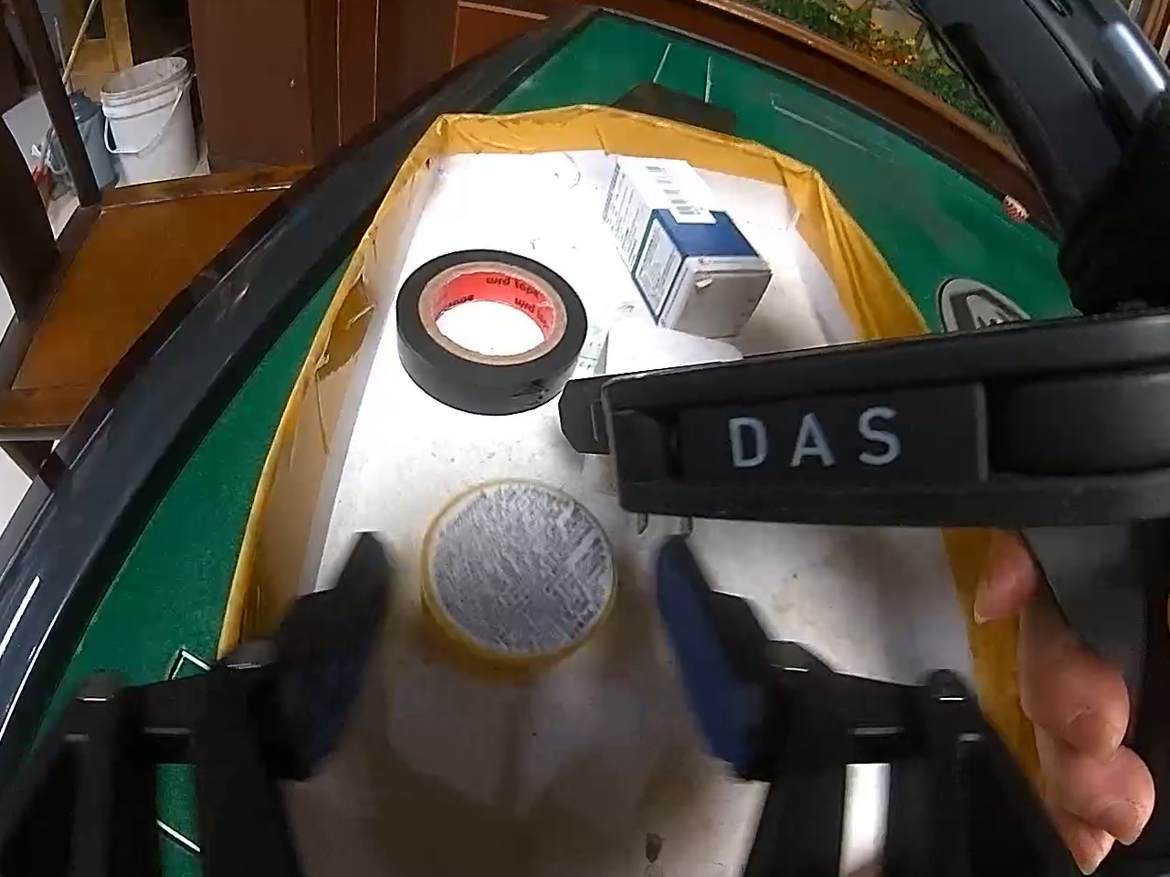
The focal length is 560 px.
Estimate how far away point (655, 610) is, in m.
0.135
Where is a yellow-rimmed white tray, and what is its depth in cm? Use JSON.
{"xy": [346, 324], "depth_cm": 14.2}
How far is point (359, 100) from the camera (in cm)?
127.4
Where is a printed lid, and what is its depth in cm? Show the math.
Position in the image: (519, 573)
Edge pixels: (420, 573), (616, 573)
Span in the image = 616 − 420 = 196 px
Actual span ≈ 3.9 cm
Depth = focal length × actual span ÷ span in the image = 560 × 3.9 ÷ 196 = 11.1 cm
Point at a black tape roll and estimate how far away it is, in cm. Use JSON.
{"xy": [491, 329], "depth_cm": 17.9}
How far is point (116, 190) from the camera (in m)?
0.617
